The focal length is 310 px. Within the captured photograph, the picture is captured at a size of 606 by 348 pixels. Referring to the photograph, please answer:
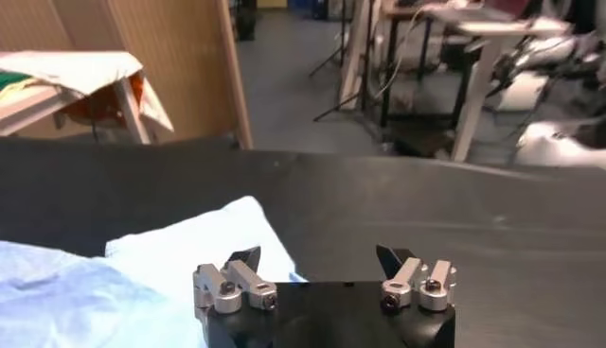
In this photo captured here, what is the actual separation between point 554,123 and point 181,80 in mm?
2042

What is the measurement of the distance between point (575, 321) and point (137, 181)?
500 millimetres

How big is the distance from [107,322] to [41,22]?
2189 mm

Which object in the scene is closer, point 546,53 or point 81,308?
point 81,308

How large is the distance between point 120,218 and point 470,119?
1.51m

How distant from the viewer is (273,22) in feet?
17.83

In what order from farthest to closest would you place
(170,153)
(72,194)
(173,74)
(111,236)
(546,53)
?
(173,74), (546,53), (170,153), (72,194), (111,236)

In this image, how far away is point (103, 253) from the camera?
0.33m

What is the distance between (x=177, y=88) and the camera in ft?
5.86

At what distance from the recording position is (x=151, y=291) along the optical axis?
0.916 feet

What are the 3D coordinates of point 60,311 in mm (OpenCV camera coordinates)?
(-214, 116, 270)

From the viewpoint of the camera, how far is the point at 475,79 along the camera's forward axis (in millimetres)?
1377

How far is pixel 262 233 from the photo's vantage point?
33.9 centimetres

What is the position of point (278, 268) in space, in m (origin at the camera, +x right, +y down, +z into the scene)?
(-0.025, 0.086, 0.301)

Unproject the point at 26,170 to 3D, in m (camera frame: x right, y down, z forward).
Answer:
(-0.417, -0.012, 0.461)

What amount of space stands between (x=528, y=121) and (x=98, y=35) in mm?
2786

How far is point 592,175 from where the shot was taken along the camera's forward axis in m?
0.41

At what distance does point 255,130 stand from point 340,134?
2.035 feet

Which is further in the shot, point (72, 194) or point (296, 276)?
point (72, 194)

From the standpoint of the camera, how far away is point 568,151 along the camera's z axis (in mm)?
1389

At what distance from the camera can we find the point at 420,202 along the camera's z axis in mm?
373

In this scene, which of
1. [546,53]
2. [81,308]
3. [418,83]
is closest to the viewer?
[81,308]

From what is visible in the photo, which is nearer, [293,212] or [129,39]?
[293,212]
